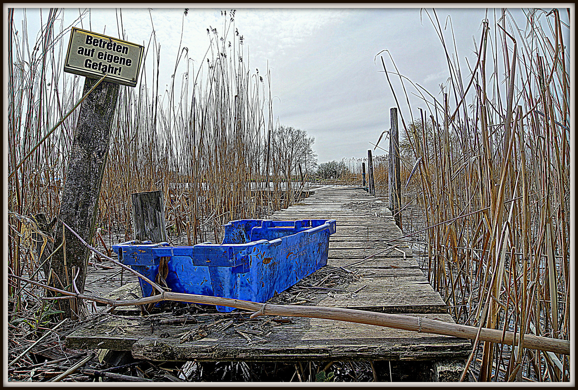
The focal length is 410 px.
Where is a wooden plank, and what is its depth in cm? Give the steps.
Pixel: (272, 342)
Edge pixels: (66, 339), (468, 342)
Apparent size = √((468 - 66)² + (342 - 339)²) = 402 px
True size ≈ 121.9 cm
Distance = focal length · true size / apparent size = 410 · 121.9 / 402 = 124.3 cm
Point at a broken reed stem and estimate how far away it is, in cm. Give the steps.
Pixel: (341, 315)
Edge pixels: (9, 275), (567, 343)
Apparent size = √((567 - 9)² + (343 - 275)²) = 562 px
True size ≈ 148.2 cm
Distance = focal length · true size / apparent size = 410 · 148.2 / 562 = 108.1 cm
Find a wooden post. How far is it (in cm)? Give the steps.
Pixel: (82, 185)
Edge pixels: (65, 313), (101, 82)
Apparent size = √((101 - 65)² + (313 - 82)²) = 234 px
True size ≈ 86.2 cm
Distance = focal length · true size / apparent size = 410 · 86.2 / 234 = 151.0 cm
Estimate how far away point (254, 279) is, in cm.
141.9
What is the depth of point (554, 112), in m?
1.14
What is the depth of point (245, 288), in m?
1.41
